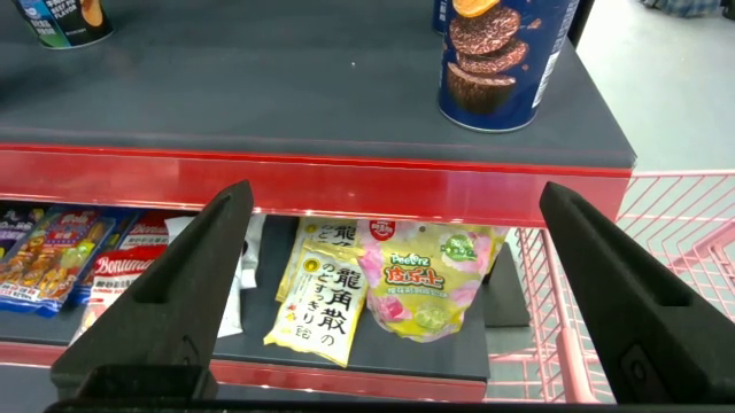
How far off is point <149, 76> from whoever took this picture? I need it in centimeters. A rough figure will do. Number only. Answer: 30
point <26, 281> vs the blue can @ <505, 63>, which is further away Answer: point <26, 281>
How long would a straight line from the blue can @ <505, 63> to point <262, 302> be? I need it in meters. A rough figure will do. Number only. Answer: 0.54
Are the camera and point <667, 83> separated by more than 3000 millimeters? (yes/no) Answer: No.
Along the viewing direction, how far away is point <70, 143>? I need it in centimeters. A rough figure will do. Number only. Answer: 25
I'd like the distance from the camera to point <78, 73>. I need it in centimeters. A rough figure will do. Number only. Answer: 31
